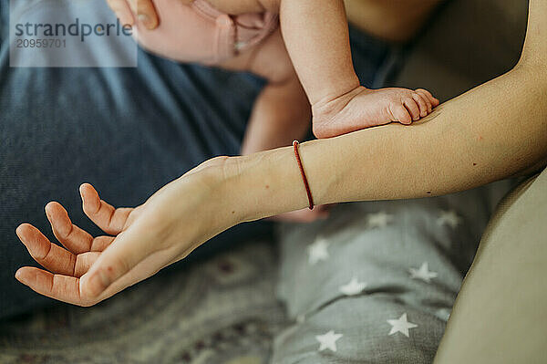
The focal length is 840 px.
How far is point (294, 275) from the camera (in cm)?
82.3
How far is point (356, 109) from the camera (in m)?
0.64
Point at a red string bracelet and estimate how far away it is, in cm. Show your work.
Pixel: (303, 174)
Endpoints: (294, 141), (313, 209)
Size in pixels = sqrt((313 - 294)**2 + (209 - 141)**2) = 71 px
True size ~ 5.2 cm
Depth = focal length * true size / size in pixels = 840 * 5.2 / 71 = 61.5 cm
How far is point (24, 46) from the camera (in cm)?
76.8
